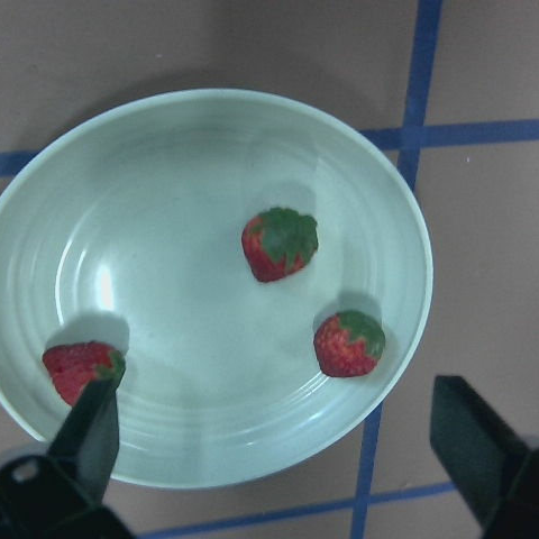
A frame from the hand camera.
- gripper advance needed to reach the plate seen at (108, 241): 7 cm.
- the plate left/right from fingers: Left 7 cm.
